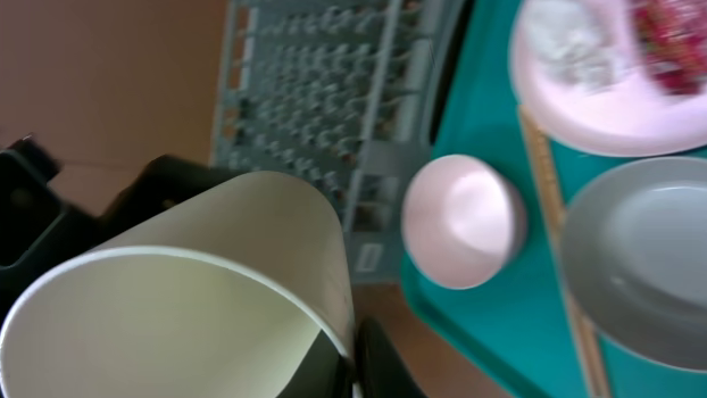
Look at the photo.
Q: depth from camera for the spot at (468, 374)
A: 0.372 m.
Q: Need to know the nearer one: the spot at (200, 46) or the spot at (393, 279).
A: The spot at (393, 279).
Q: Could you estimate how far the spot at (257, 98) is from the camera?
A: 0.745 m.
